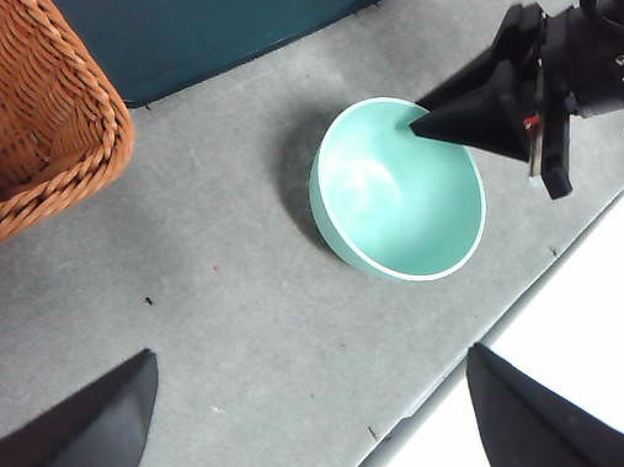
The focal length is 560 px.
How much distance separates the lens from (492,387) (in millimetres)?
105

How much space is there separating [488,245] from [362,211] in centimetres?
11.0

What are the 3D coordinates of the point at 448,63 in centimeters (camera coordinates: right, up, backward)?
(11.5, 14.4, -47.0)

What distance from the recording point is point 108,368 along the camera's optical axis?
11.87 inches

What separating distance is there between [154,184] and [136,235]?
0.03 meters

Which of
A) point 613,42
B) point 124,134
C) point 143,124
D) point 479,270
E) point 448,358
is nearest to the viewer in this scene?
point 124,134

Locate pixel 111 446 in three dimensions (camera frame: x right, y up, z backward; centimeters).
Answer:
(-3.5, -3.8, -10.0)

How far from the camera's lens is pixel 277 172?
376 millimetres

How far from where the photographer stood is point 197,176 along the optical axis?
0.35m

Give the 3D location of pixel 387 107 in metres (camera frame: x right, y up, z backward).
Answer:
(0.049, 0.082, -0.362)

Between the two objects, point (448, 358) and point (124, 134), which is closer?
point (124, 134)

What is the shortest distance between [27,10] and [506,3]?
418 millimetres

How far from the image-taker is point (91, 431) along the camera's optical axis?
0.09 metres

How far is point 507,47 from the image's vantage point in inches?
13.86

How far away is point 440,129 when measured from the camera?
1.196ft

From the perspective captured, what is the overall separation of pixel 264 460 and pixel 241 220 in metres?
0.14

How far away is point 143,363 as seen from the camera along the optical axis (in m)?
0.11

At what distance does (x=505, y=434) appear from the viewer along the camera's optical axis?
10.1cm

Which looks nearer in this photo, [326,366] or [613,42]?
[613,42]

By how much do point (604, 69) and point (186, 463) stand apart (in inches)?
12.28

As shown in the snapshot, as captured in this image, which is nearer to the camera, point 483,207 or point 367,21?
point 483,207

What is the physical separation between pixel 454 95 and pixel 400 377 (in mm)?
194

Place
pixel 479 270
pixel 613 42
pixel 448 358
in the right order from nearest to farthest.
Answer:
pixel 613 42 < pixel 448 358 < pixel 479 270
